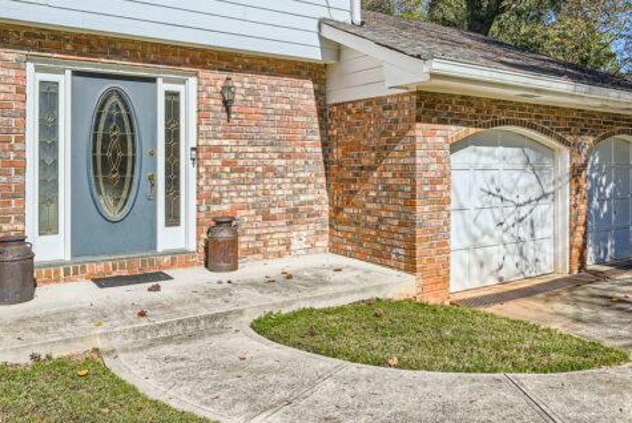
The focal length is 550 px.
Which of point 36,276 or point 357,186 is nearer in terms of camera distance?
point 36,276

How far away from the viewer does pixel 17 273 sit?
529 centimetres

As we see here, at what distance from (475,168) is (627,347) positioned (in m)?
2.78

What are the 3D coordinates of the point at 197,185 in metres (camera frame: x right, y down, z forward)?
(-1.32, -0.32, 6.62)

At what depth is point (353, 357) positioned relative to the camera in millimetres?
4302

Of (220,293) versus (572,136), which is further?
(572,136)

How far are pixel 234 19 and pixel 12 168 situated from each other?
2.77 m

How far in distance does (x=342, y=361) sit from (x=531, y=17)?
47.1ft

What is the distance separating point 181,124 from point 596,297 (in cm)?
533

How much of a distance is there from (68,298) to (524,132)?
5474mm

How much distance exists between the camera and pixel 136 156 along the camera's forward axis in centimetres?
638

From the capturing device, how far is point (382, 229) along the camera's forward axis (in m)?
6.60

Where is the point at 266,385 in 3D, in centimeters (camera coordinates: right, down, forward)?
(-30, 113, 384)

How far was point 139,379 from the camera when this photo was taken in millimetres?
4056

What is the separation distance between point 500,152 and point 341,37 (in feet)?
8.18

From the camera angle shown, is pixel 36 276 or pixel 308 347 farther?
pixel 36 276

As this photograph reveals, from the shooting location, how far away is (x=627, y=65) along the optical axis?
51.4ft

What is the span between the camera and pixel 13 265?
17.3 feet

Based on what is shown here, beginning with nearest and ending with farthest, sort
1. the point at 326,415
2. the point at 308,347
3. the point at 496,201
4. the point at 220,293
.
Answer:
the point at 326,415 → the point at 308,347 → the point at 220,293 → the point at 496,201

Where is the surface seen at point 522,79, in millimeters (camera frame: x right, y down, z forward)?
(2356, -1509, 5972)

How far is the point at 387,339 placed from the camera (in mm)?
4715

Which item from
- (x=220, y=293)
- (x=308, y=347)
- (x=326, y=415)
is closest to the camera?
(x=326, y=415)

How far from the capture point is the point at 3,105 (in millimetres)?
5623
